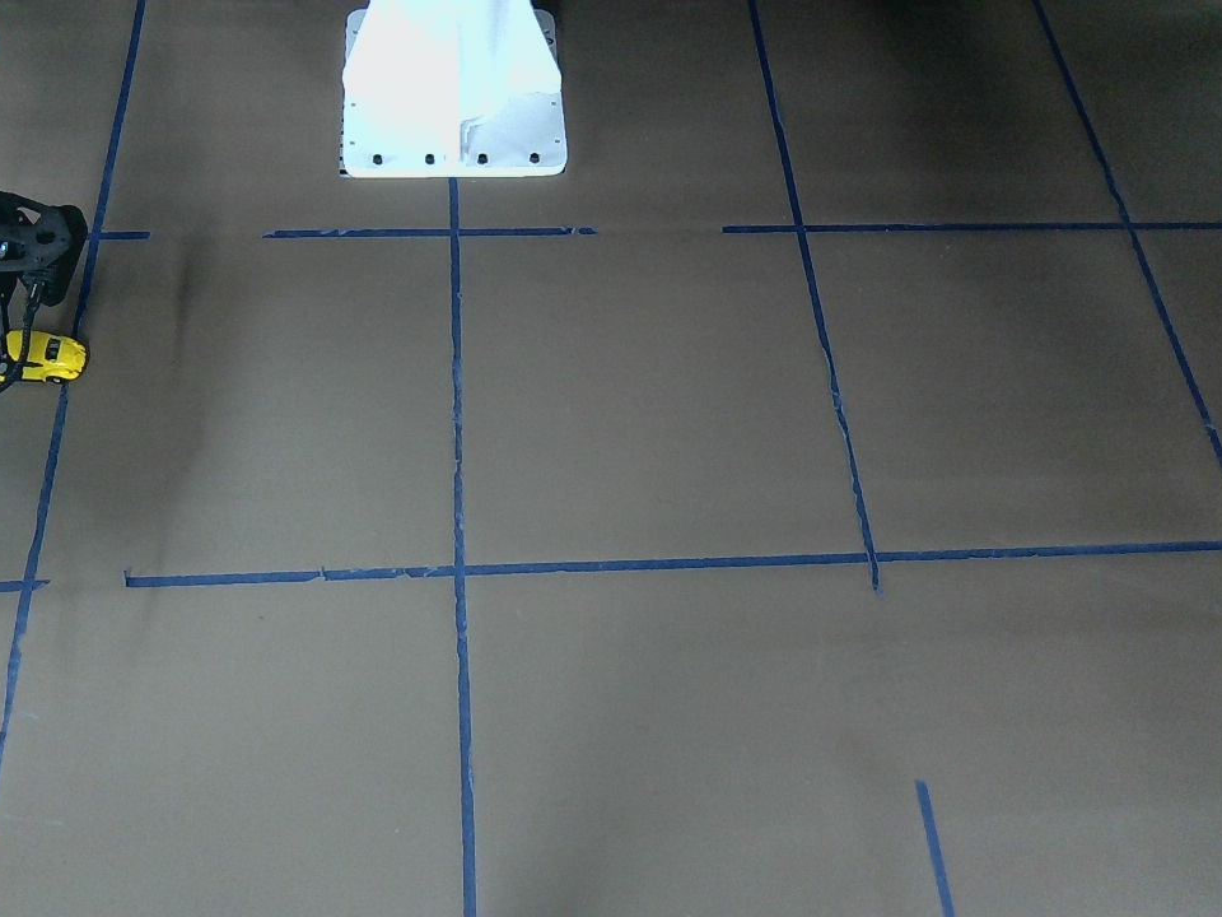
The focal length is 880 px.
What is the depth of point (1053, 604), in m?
0.847
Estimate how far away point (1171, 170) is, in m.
1.079
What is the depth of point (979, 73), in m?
1.131
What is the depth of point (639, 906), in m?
0.725
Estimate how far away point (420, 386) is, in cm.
91.7
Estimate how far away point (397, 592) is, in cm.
82.1
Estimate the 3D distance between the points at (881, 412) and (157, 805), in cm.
78.9
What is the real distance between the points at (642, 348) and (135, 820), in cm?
65.3
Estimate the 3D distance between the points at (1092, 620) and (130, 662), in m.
0.900
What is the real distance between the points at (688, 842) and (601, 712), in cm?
12.8
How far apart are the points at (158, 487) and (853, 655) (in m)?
0.679
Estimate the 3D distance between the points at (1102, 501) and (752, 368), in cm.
37.3
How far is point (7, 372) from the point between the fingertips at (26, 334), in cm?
5.9
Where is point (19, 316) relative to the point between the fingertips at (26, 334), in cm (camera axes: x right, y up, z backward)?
-4.4, 2.9, -6.6
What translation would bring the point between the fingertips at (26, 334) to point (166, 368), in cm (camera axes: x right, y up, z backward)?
11.8, -2.8, -4.7
